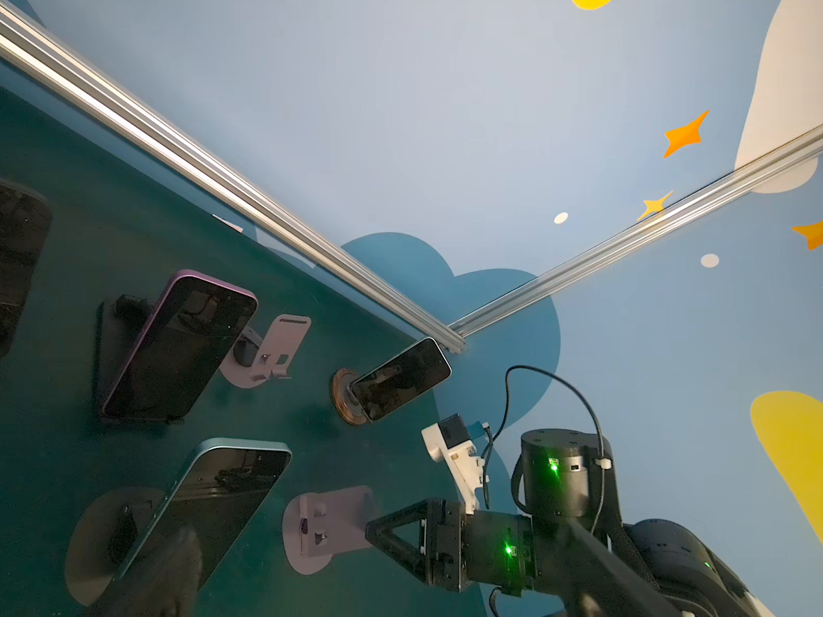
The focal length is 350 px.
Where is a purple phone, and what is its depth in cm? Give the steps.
Position in the image: (204, 309)
Edge pixels: (139, 332), (212, 376)
Size in pixels = sqrt((212 - 139)**2 + (376 - 332)**2) = 85 px
Physical size ~ 7.0 cm
Distance = focal length * physical size / size in pixels = 350 * 7.0 / 85 = 28.8 cm
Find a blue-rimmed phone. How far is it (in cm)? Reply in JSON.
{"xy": [229, 474], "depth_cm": 22.3}
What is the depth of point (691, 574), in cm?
25.1
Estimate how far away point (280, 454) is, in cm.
24.2
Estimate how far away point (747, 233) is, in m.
0.610
